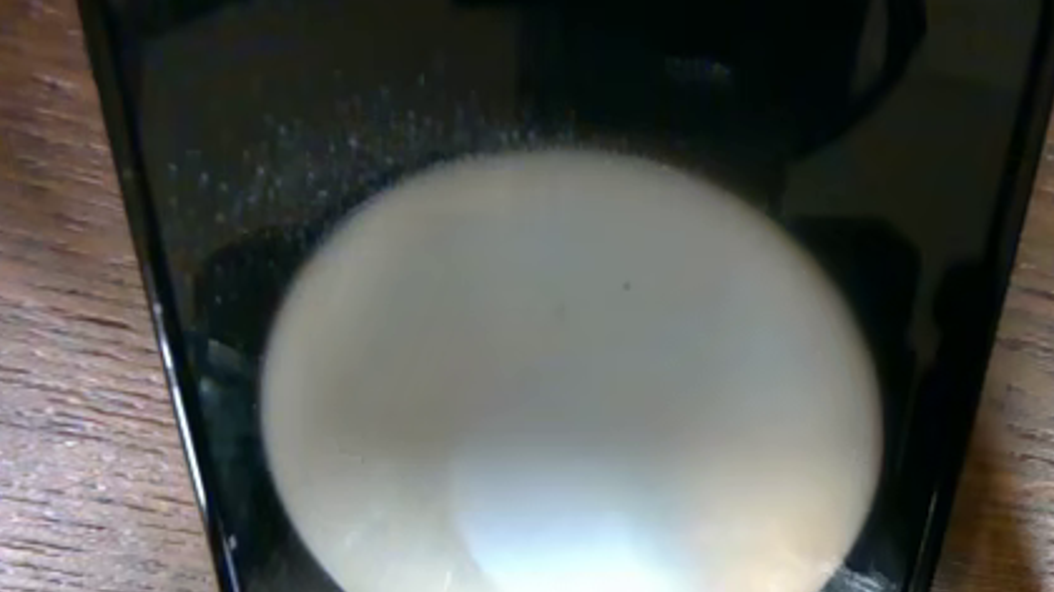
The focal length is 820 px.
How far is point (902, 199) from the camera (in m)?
0.070
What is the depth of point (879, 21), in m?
0.064
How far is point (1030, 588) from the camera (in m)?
0.091
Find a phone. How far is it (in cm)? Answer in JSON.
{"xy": [826, 76], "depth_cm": 6.6}
